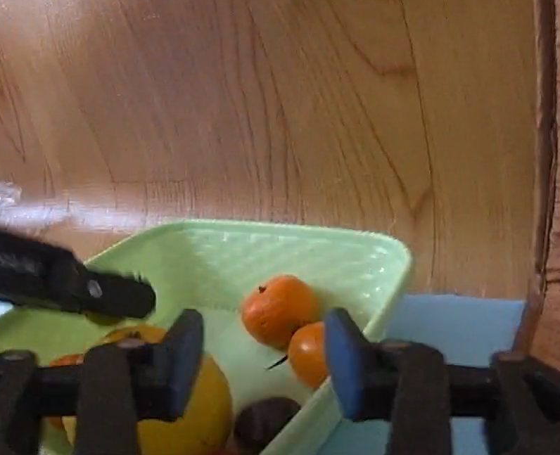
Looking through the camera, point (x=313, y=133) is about 32.3 cm away.
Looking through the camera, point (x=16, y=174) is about 50.0 cm away.
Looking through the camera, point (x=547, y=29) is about 22.0 cm away.
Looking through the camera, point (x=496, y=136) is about 27.0 cm away.
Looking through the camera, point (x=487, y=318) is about 25.8 cm away.
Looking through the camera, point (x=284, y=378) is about 23.9 cm away.
